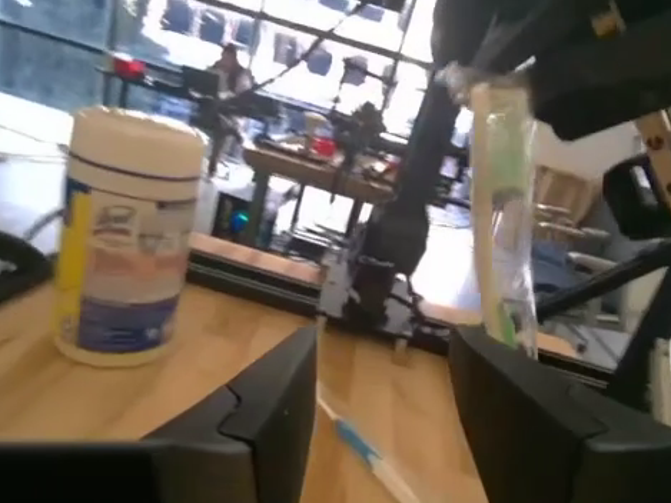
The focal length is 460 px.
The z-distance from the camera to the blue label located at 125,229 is 37 cm.
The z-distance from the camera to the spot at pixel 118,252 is 37 cm.
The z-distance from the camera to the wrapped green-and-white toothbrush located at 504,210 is 13 cm.
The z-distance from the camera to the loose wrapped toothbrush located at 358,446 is 40 cm.
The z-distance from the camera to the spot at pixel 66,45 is 441 cm.
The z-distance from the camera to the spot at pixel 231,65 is 428 cm.
